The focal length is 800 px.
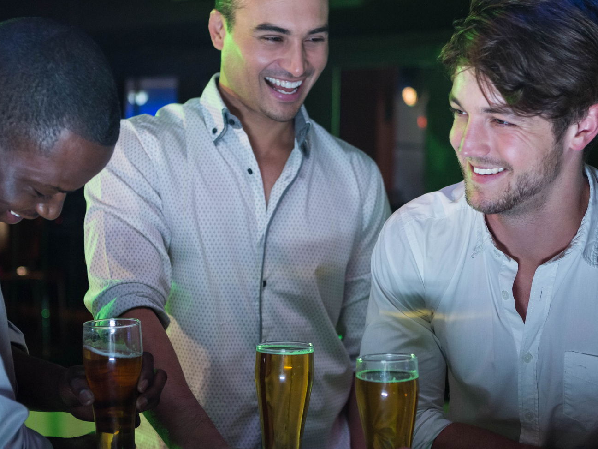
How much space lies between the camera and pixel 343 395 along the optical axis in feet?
6.94

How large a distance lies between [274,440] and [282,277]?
87 centimetres

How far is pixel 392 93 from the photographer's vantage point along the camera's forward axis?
8103 mm

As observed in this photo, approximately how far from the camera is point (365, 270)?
7.14 feet

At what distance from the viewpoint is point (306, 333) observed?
207 centimetres

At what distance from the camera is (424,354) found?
1.71 metres

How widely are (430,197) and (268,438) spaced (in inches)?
32.7

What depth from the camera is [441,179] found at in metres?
7.99

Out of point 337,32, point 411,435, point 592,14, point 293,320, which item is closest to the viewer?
point 411,435

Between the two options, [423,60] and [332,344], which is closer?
[332,344]

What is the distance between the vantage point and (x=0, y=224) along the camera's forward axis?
7.33 m

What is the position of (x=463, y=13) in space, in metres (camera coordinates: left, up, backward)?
(-1.37, 1.76, -6.78)

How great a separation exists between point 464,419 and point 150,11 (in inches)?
261

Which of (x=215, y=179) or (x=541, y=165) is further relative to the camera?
(x=215, y=179)

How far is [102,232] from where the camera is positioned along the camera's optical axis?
73.9 inches

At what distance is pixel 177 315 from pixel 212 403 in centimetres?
24

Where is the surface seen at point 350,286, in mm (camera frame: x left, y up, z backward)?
(-139, -167, -2174)

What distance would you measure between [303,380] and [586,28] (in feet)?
3.26

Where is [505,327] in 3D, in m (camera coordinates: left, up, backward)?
(-0.43, -0.22, -1.71)

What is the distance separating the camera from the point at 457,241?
1777mm

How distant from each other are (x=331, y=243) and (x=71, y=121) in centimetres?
101

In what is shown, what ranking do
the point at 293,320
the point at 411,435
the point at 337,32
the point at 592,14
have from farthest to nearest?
1. the point at 337,32
2. the point at 293,320
3. the point at 592,14
4. the point at 411,435

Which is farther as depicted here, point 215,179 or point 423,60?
point 423,60
